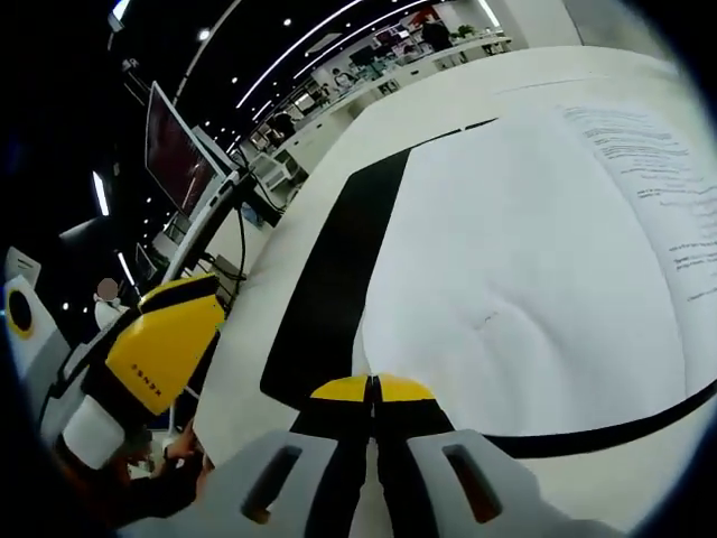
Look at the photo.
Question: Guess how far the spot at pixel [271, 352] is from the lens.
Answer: 20.2 cm

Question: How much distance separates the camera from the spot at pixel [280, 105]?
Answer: 427.2 cm

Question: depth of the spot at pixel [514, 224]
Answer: 12.0 cm

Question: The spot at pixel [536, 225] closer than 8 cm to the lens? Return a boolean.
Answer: False

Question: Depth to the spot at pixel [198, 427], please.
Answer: 21.4 cm

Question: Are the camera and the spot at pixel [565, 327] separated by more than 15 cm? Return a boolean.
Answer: False

